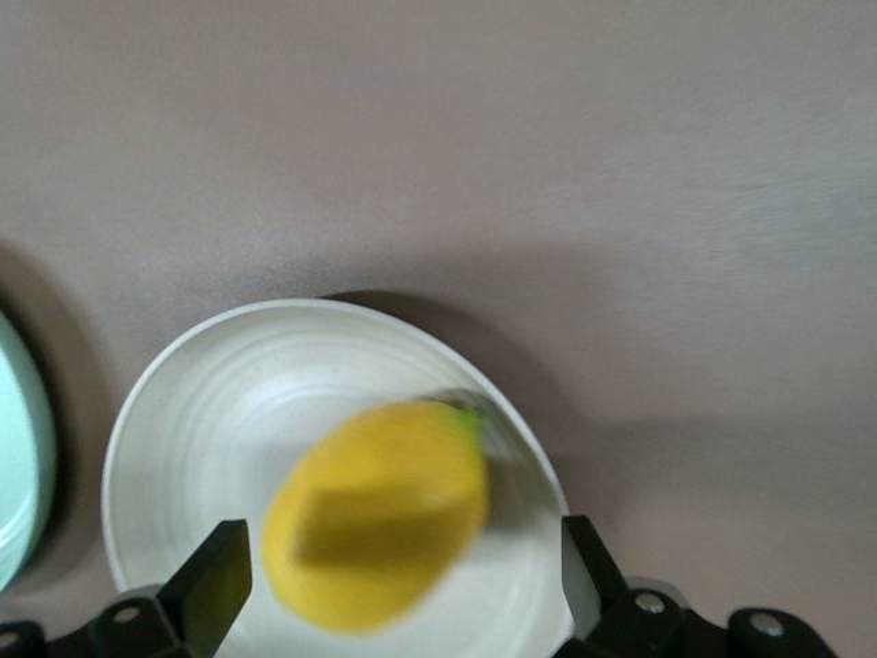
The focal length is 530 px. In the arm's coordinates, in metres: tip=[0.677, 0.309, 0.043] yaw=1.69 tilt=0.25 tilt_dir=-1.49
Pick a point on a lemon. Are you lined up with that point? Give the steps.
Lemon: at (377, 527)
Spot straight below the gripper: (407, 524)
Offset right in the image ≈ -0.004 m
Offset up in the image ≈ 0.005 m
Image right, in the arm's axes = (cos(yaw), sin(yaw)) = (cos(1.69), sin(1.69)) = (-0.119, 0.993)
Image up, in the arm's axes = (-sin(yaw), cos(yaw)) = (-0.993, -0.119)
Move = offset right × image right + offset up × image up = -0.004 × (-0.119, 0.993) + 0.005 × (-0.993, -0.119) = (-0.004, -0.005) m
Goal = tip + move = (0.677, 0.309) + (-0.004, -0.005) = (0.673, 0.304) m
Distance to move = √((-0.004)² + (-0.005)²) = 0.006 m
Lined up (within 0.02 m)? 0.006 < 0.02, so yes
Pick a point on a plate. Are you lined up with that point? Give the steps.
Plate: at (204, 427)
Spot straight below the gripper: (407, 524)
Offset right in the image ≈ -0.094 m
Offset up in the image ≈ 0.017 m
Image right, in the arm's axes = (cos(yaw), sin(yaw)) = (cos(1.69), sin(1.69)) = (-0.119, 0.993)
Image up, in the arm's axes = (-sin(yaw), cos(yaw)) = (-0.993, -0.119)
Move = offset right × image right + offset up × image up = -0.094 × (-0.119, 0.993) + 0.017 × (-0.993, -0.119) = (-0.006, -0.095) m
Goal = tip + move = (0.677, 0.309) + (-0.006, -0.095) = (0.671, 0.214) m
Distance to move = √((-0.006)² + (-0.095)²) = 0.095 m
Lined up (within 0.02 m)? 0.095 ≥ 0.02, so no
